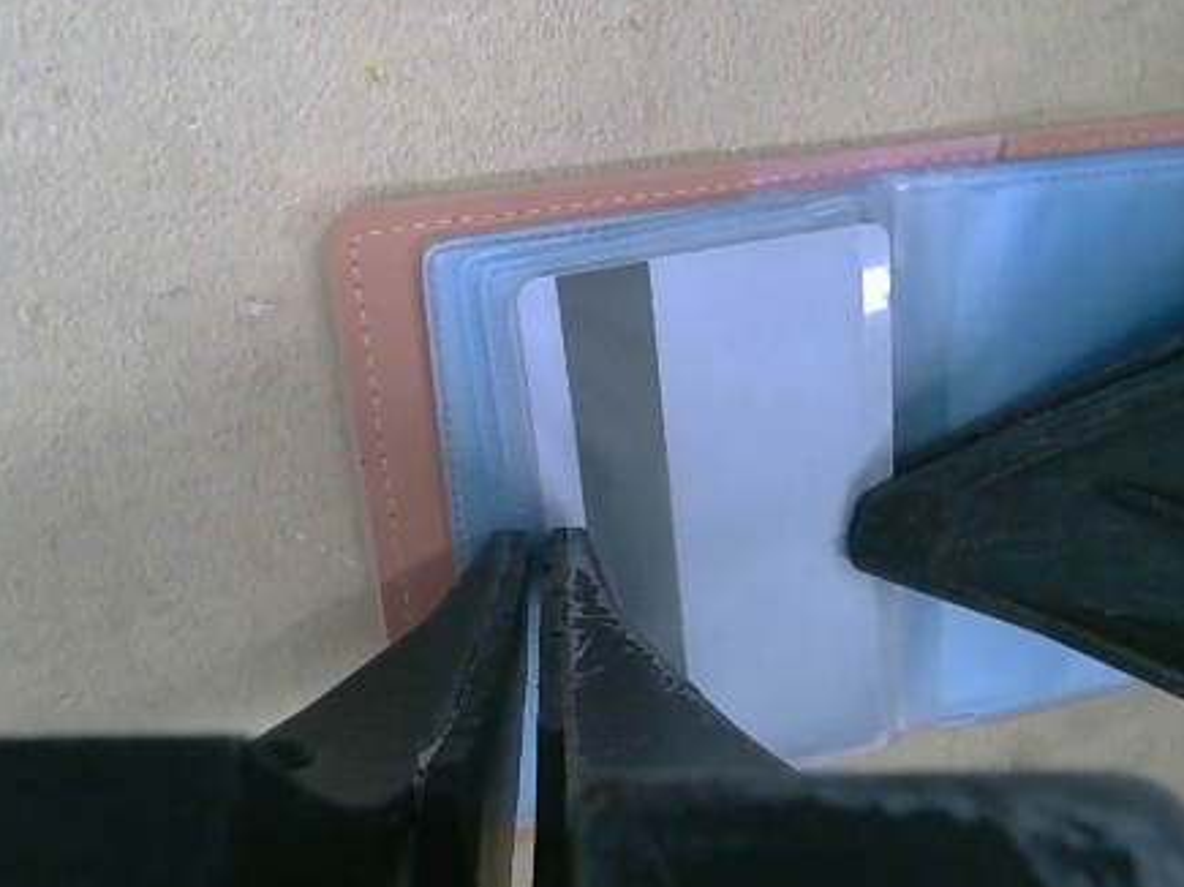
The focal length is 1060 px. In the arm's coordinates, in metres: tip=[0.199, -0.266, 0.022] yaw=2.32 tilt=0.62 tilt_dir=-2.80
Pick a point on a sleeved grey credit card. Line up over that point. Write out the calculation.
Sleeved grey credit card: at (706, 385)
Spot straight below the gripper: (521, 522)
Error right in the image ≈ 0.026 m
Error up in the image ≈ 0.021 m
Image right, in the arm's axes = (cos(yaw), sin(yaw)) = (cos(2.32), sin(2.32)) = (-0.681, 0.732)
Image up, in the arm's axes = (-sin(yaw), cos(yaw)) = (-0.732, -0.681)
Move = error right × image right + error up × image up = 0.026 × (-0.681, 0.732) + 0.021 × (-0.732, -0.681) = (-0.033, 0.005) m
Target = tip + move = (0.199, -0.266) + (-0.033, 0.005) = (0.166, -0.261) m
Length of the move = √((-0.033)² + 0.005²) = 0.033 m
Lined up already (within 0.02 m)? 0.033 ≥ 0.02, so no
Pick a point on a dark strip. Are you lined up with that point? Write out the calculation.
Dark strip: at (602, 303)
Spot straight below the gripper: (521, 522)
Error right in the image ≈ 0.012 m
Error up in the image ≈ 0.033 m
Image right, in the arm's axes = (cos(yaw), sin(yaw)) = (cos(2.32), sin(2.32)) = (-0.681, 0.732)
Image up, in the arm's axes = (-sin(yaw), cos(yaw)) = (-0.732, -0.681)
Move = error right × image right + error up × image up = 0.012 × (-0.681, 0.732) + 0.033 × (-0.732, -0.681) = (-0.032, -0.014) m
Target = tip + move = (0.199, -0.266) + (-0.032, -0.014) = (0.167, -0.280) m
Length of the move = √((-0.032)² + (-0.014)²) = 0.035 m
Lined up (within 0.02 m)? 0.035 ≥ 0.02, so no
